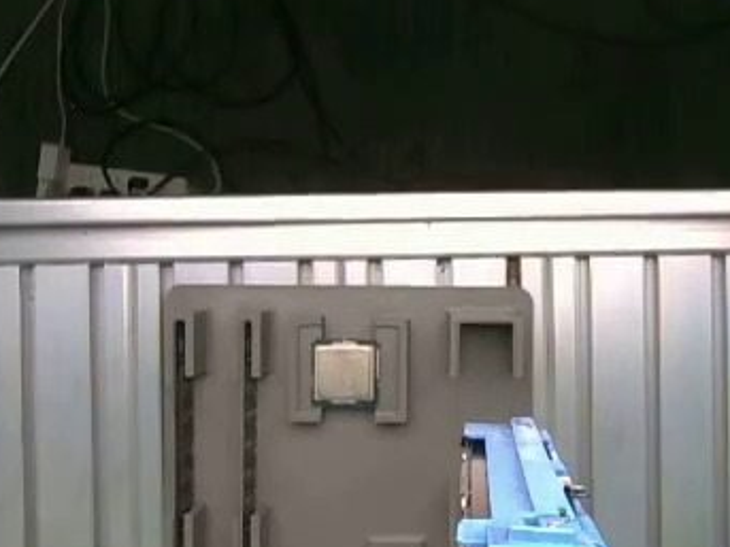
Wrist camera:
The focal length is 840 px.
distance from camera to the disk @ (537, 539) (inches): 5
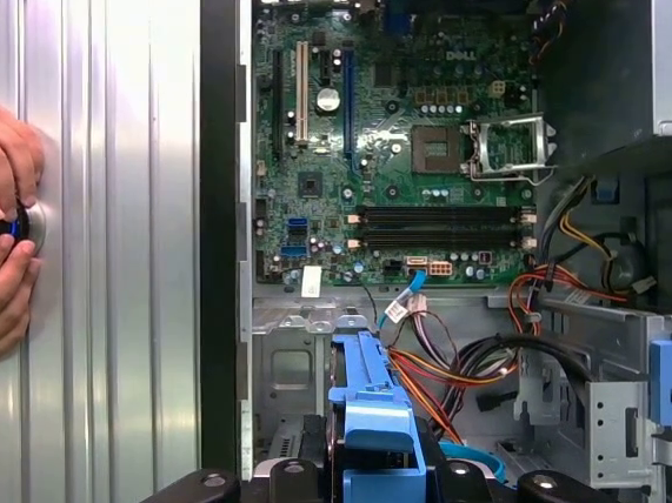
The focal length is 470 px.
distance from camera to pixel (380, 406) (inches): 5
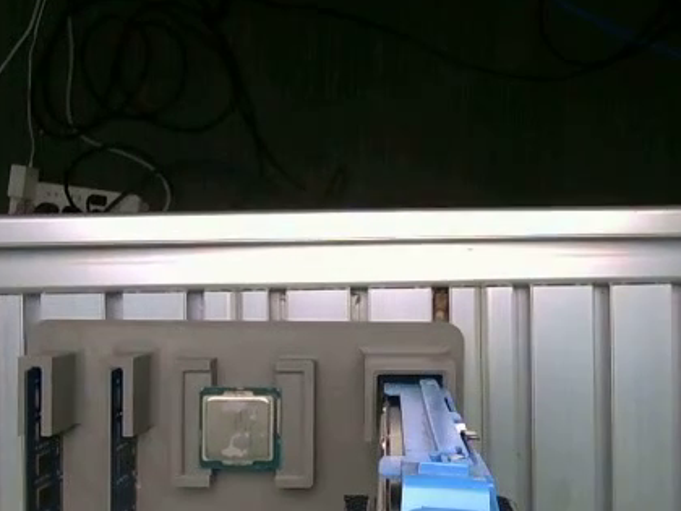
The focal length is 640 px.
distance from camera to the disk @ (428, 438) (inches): 7
